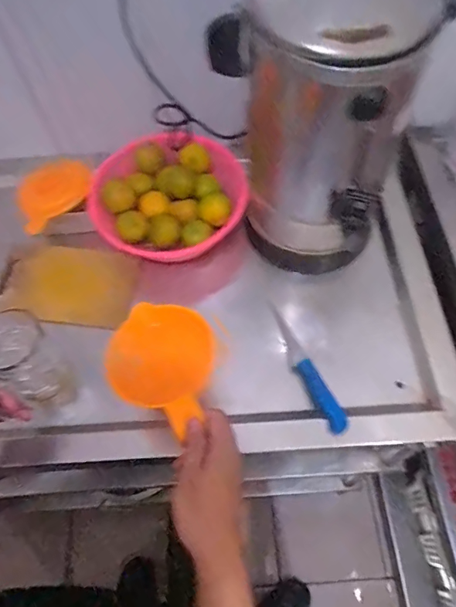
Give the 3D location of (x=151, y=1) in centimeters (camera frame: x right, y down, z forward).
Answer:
(-10.8, -42.3, 61.5)

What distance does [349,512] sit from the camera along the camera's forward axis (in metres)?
1.24

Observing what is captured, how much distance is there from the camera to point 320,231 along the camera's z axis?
763 millimetres

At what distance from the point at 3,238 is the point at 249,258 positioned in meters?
0.45

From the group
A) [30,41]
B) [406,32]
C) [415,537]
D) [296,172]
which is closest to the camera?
[406,32]

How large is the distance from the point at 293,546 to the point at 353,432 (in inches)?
31.32

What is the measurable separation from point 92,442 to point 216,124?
64.4 cm

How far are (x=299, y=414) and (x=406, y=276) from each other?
31.3cm

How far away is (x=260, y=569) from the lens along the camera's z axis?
1234mm

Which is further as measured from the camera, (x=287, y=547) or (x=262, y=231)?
(x=287, y=547)

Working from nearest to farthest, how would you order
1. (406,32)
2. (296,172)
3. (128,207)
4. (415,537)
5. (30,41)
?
(406,32), (30,41), (296,172), (128,207), (415,537)

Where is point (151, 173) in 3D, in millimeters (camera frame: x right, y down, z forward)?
(-141, -239, 804)

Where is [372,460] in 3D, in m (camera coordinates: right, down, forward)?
(0.291, 0.318, 0.886)

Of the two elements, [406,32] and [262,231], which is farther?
[262,231]

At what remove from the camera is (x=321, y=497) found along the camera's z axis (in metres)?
1.24

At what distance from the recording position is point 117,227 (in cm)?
81.3

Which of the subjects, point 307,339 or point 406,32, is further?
point 307,339

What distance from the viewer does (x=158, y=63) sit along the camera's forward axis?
755mm

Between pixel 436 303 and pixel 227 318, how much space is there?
36.8cm

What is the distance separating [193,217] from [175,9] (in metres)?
0.31

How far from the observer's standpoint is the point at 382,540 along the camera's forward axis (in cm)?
120.8

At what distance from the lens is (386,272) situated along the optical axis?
0.77 meters

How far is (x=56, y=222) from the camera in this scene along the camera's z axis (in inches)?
30.61
